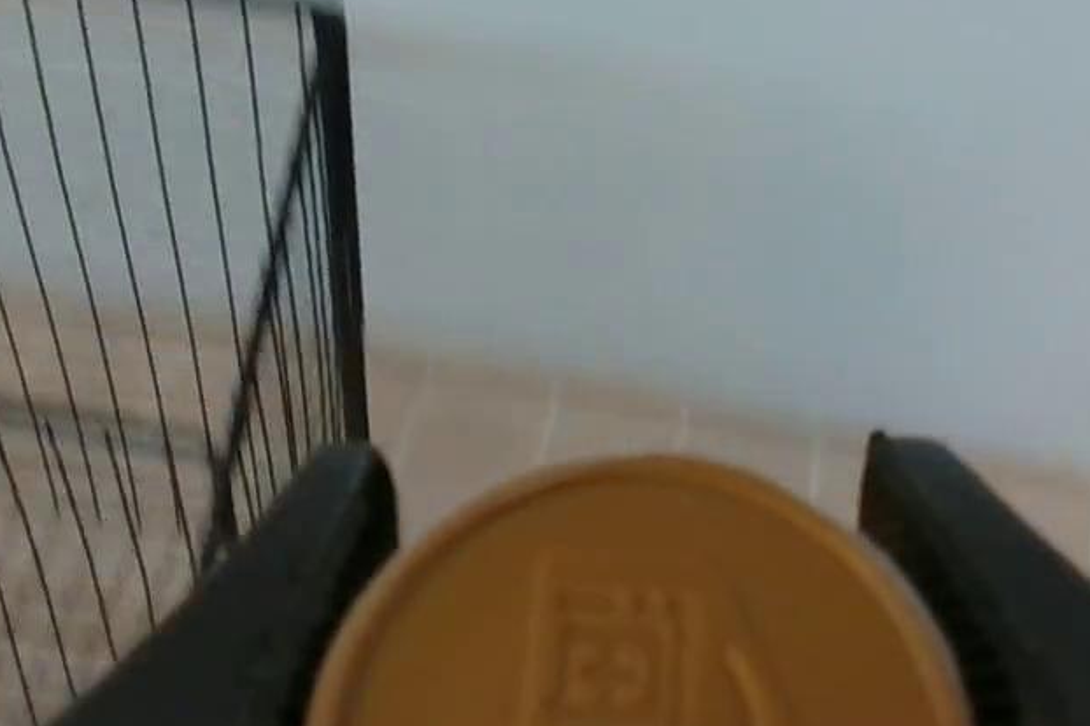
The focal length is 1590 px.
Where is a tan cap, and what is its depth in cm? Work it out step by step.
Location: (638, 623)
Opposite edges: (356, 599), (920, 599)
Size in the image = 920 − 356 = 564 px
True size ≈ 2.8 cm
Depth = focal length × true size ÷ size in the image = 1590 × 2.8 ÷ 564 = 7.9 cm
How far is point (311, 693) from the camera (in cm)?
8.3
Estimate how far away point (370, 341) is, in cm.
60.0
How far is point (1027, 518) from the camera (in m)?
0.55
